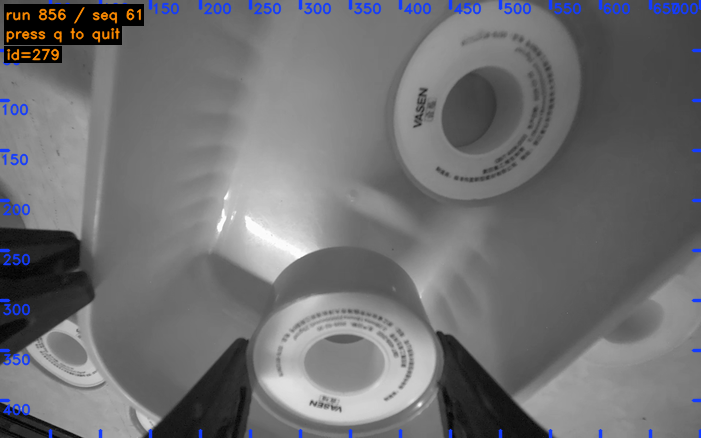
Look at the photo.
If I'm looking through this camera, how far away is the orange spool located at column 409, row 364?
Depth: 9.5cm.

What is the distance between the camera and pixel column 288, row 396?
I'd say 10.0cm.

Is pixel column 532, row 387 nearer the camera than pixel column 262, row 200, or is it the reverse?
Pixel column 532, row 387.

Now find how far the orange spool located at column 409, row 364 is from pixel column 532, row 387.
The distance is about 4.3cm.

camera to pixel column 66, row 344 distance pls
Approximately 17.7cm.

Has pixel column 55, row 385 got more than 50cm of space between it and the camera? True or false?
False.

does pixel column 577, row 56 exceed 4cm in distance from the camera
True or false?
True.

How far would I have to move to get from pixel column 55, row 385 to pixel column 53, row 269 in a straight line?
~26.1cm

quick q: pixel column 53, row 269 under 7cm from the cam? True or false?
False.

